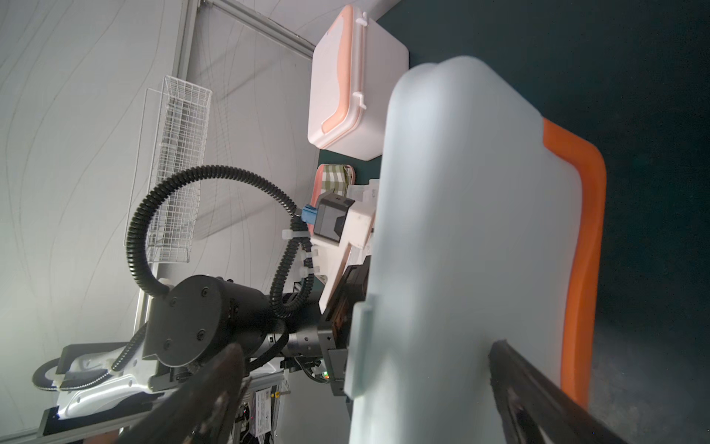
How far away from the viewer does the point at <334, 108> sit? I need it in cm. It's about 42.6 centimetres away.
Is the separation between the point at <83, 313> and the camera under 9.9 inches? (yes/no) No.
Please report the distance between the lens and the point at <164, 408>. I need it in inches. 2.7 inches.
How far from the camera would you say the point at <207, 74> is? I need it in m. About 0.666 metres.
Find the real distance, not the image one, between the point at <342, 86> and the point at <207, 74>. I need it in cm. Around 48.2 centimetres.
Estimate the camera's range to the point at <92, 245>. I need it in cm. Estimated at 55.5 centimetres.
